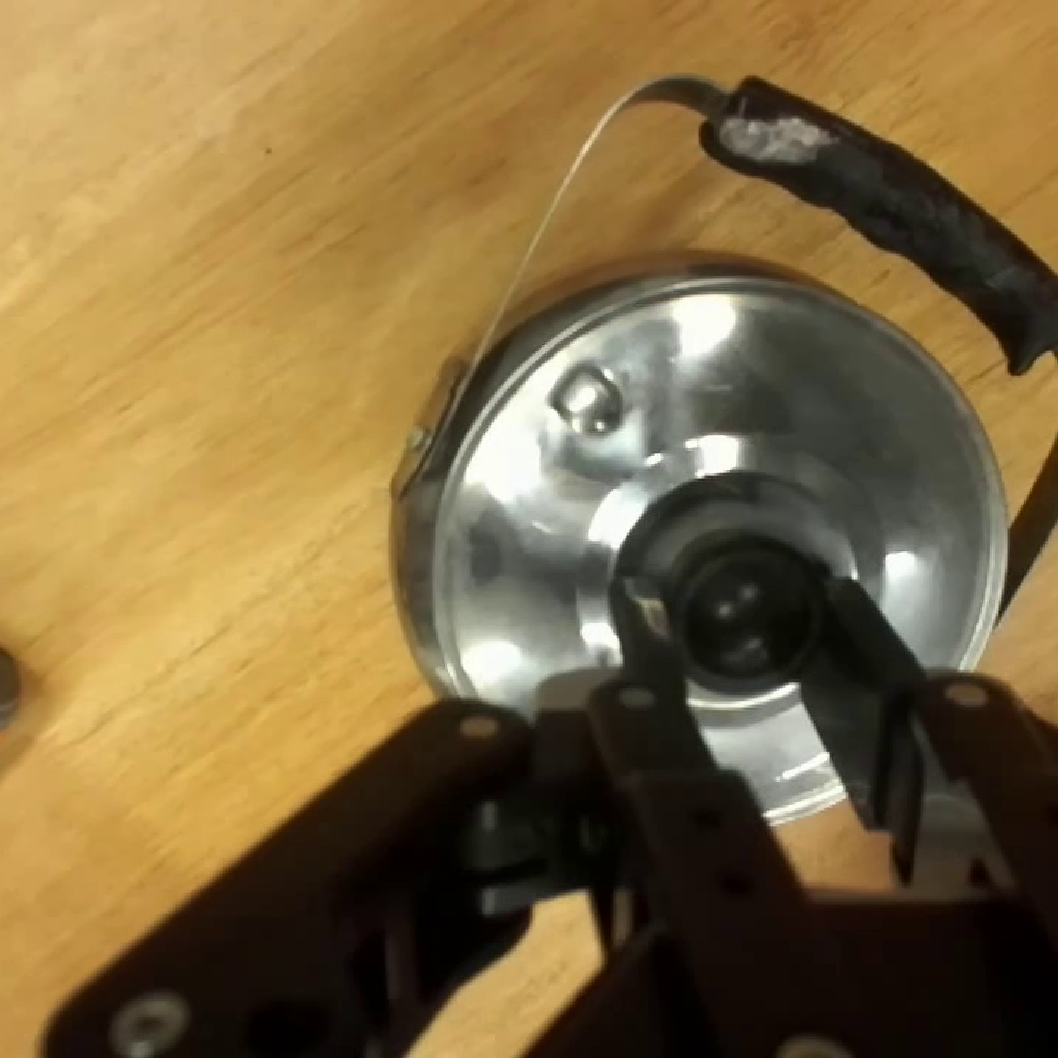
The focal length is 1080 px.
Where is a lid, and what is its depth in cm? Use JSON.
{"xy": [720, 409], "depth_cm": 17.1}
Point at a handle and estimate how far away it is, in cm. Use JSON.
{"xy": [792, 144], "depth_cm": 17.9}
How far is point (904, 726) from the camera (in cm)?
13.2
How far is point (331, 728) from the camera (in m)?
0.27
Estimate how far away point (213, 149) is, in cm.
23.6
